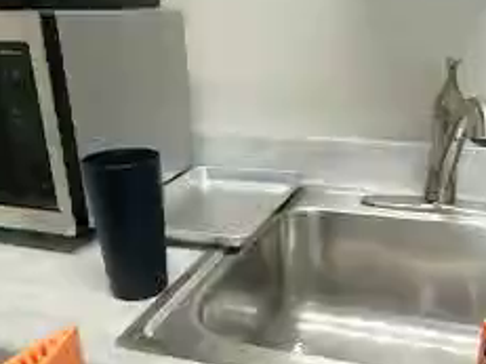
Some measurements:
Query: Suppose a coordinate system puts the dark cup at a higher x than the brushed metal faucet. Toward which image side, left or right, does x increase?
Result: left
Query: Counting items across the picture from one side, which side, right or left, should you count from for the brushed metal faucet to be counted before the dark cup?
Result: right
